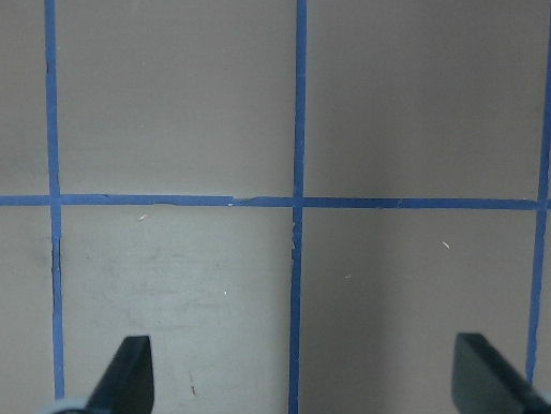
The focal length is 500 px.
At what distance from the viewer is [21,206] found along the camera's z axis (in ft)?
1.61

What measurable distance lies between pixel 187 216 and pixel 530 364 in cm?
37.7

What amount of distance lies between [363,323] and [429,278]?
0.08 meters

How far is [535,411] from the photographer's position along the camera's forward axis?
0.11m

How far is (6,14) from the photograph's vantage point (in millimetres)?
478

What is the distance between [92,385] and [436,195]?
0.40 meters

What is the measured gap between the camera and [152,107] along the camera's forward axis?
48.6 cm

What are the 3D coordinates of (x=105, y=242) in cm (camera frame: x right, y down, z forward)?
(-16.9, 3.6, 49.4)

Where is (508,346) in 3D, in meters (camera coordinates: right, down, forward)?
(0.235, 0.141, 0.506)

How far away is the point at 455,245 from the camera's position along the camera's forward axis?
19.60 inches

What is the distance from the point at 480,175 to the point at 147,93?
333 mm

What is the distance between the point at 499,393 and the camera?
11.4 centimetres

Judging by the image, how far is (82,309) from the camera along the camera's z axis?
0.50 meters

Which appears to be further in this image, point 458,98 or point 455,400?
point 458,98

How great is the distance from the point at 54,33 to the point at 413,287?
16.83 inches

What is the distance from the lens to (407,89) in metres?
0.49

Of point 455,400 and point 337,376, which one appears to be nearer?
point 455,400

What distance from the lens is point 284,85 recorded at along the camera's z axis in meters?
0.48

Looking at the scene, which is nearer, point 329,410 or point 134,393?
point 134,393

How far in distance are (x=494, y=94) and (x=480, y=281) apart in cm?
18.2

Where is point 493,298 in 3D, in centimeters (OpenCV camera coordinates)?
(21.8, 9.2, 50.2)
